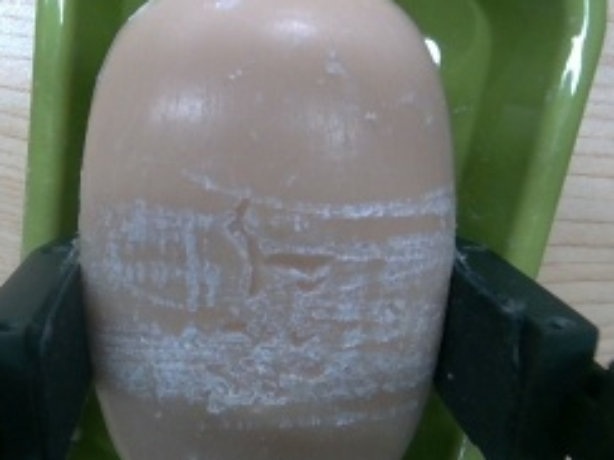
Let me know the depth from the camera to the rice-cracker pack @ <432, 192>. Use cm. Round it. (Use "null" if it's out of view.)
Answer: null
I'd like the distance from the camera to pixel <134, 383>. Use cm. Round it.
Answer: 8
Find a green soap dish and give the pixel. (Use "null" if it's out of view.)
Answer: <537, 116>
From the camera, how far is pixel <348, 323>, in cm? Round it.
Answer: 8
